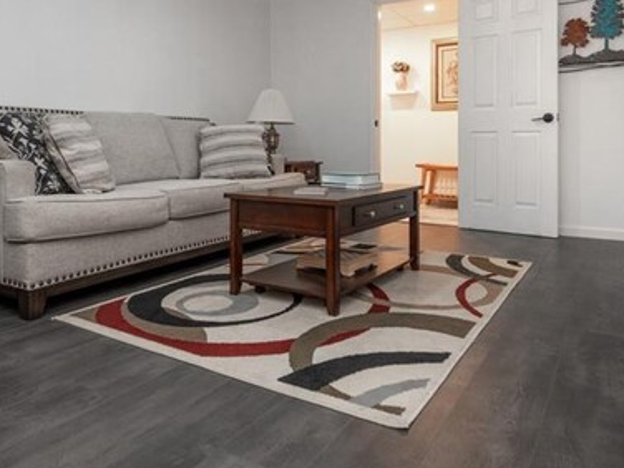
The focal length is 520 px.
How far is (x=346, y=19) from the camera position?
487 centimetres

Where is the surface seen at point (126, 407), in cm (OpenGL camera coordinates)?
(-51, -47, -142)

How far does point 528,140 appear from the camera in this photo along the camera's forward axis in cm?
408

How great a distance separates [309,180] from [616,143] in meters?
2.41

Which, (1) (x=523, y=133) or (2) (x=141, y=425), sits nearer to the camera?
(2) (x=141, y=425)

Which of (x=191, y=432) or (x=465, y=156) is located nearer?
(x=191, y=432)

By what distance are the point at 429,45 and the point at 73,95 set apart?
471cm

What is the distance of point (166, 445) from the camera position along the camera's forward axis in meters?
1.24

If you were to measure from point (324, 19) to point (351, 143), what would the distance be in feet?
4.14

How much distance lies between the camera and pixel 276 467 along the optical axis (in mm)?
1158

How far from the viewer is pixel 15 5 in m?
2.96

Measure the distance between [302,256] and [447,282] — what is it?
0.75 m

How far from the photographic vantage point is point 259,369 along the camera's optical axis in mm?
1650

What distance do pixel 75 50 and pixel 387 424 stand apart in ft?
10.4

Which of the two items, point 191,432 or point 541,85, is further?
point 541,85

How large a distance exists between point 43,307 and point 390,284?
1603mm

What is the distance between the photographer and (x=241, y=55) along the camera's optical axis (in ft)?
16.1

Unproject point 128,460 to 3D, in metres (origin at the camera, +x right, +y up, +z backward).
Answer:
(-0.41, -0.51, -1.18)

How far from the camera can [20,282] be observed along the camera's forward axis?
210cm

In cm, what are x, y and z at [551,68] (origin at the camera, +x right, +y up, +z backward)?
(181, 125, -392)

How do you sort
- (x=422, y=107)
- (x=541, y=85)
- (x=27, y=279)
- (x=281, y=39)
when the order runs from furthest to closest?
(x=422, y=107)
(x=281, y=39)
(x=541, y=85)
(x=27, y=279)

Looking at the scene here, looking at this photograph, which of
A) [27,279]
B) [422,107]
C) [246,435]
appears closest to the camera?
[246,435]

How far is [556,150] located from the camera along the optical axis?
156 inches
